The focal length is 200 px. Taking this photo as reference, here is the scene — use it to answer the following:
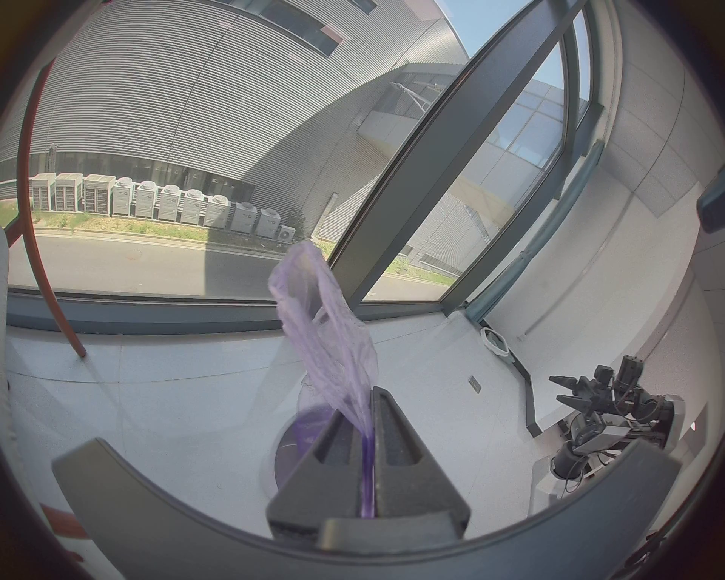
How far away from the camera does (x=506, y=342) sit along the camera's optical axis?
89.26 inches

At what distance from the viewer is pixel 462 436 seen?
0.74m

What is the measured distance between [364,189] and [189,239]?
499 mm

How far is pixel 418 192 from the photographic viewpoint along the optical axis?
0.48 meters

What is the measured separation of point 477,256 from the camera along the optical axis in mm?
1605

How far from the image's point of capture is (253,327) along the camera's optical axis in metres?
0.59

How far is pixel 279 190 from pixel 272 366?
1.646 ft

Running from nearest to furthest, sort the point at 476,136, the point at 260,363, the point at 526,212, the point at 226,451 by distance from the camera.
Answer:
1. the point at 226,451
2. the point at 476,136
3. the point at 260,363
4. the point at 526,212

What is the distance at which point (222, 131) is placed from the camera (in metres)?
0.27

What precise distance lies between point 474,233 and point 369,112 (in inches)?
45.71

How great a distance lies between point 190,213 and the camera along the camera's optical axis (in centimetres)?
33.6

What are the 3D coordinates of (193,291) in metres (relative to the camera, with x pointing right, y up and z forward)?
(-0.495, -0.002, 0.468)

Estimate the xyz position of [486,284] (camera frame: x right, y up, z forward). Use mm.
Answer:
(1543, 72, 2215)

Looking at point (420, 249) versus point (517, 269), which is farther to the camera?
point (517, 269)

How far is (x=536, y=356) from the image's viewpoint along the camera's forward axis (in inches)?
77.84

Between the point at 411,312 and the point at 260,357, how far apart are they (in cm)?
104.4

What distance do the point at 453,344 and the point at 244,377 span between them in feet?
4.80

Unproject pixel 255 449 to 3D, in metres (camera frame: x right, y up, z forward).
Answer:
(-0.256, -0.381, 0.355)

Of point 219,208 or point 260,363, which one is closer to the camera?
point 219,208

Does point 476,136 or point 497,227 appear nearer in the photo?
point 476,136

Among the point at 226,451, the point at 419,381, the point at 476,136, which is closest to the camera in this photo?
the point at 226,451

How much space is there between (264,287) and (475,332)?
2.24 meters

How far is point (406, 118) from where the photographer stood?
435mm
